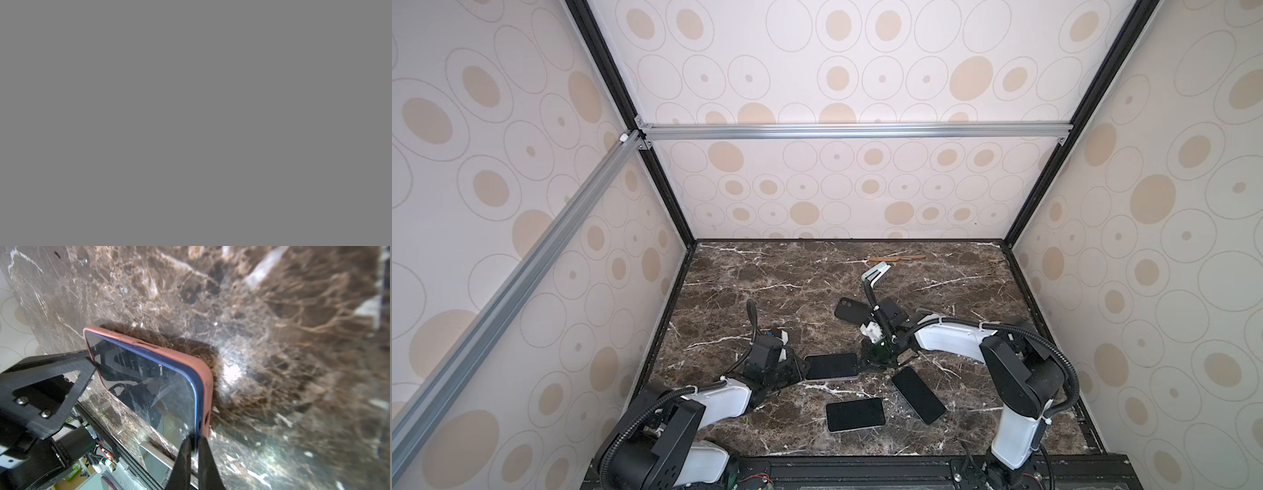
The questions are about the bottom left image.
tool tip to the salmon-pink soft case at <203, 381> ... 5 cm
